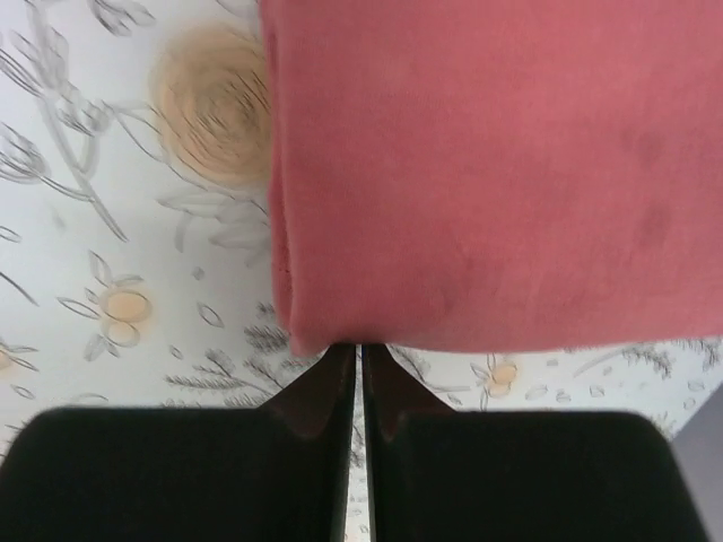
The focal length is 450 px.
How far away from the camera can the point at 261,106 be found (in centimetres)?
11.5

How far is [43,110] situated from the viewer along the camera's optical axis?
10.5 centimetres

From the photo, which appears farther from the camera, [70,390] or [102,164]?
[70,390]

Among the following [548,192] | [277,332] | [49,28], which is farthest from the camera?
[277,332]

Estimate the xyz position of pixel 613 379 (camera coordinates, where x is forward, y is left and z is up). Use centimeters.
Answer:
(19.4, -11.1, -4.6)

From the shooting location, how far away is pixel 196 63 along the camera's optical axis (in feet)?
0.353

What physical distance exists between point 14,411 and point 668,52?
21.9 cm

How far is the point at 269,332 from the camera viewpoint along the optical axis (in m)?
0.146

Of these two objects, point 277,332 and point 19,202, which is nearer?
point 19,202

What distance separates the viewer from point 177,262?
0.423ft

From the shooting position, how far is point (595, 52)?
0.371 feet

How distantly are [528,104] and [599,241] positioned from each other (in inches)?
1.73

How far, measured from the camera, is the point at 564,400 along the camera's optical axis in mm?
193

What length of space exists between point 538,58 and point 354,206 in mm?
60

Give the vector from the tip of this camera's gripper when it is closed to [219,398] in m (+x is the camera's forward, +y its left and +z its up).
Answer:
(0.004, 0.048, -0.023)

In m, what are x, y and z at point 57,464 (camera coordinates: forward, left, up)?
(0.031, 0.022, -0.013)

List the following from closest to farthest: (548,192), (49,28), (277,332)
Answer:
(49,28)
(548,192)
(277,332)

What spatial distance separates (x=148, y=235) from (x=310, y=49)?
0.067m

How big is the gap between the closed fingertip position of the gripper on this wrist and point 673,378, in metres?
0.157

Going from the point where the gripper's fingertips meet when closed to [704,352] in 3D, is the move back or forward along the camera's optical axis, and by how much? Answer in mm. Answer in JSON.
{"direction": "forward", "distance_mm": 50}

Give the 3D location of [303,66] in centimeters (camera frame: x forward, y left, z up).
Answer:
(10.4, 1.4, 5.0)

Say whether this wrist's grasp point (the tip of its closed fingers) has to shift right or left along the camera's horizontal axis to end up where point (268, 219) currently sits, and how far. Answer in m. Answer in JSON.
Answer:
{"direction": "left", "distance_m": 0.026}

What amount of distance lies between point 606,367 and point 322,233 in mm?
145

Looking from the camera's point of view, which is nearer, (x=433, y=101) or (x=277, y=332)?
(x=433, y=101)

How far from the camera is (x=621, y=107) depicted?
11.9 centimetres

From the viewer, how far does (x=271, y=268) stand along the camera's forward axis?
5.33 inches

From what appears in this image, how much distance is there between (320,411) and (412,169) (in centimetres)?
6.7
